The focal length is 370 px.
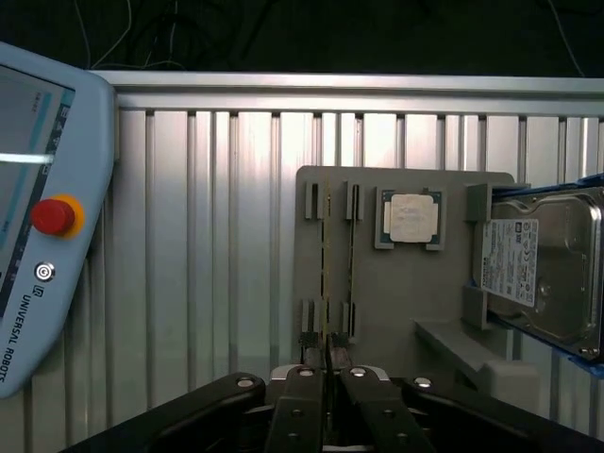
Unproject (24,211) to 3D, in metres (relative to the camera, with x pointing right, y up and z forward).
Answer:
(-0.240, 0.017, 0.319)

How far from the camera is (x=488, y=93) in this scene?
35.7 cm

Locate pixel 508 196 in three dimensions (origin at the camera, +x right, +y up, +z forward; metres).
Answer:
(0.169, 0.028, 0.301)

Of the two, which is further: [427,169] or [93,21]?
[93,21]

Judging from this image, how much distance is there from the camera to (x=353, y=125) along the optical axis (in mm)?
356

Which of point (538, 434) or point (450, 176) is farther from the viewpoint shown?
point (450, 176)

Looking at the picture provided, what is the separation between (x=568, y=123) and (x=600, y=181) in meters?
0.188

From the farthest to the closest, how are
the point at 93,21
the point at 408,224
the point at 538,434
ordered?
the point at 93,21 → the point at 408,224 → the point at 538,434

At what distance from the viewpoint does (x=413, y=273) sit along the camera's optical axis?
1.150ft

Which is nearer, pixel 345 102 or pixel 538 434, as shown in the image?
pixel 538 434

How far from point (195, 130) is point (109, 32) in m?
1.103

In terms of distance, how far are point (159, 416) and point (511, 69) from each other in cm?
144.2

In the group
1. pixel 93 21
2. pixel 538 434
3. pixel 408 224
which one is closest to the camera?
pixel 538 434

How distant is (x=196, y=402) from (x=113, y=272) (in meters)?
0.305

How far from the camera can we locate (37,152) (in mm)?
317

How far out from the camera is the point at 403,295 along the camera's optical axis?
0.351m

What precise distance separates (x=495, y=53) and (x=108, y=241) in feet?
4.298

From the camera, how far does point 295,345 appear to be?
354 mm

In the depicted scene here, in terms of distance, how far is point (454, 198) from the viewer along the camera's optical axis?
350mm

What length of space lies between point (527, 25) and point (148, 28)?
48.19 inches

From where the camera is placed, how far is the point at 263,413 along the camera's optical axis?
97 mm

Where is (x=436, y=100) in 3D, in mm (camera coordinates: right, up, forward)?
(131, 126, 357)

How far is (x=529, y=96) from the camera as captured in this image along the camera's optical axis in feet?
1.186
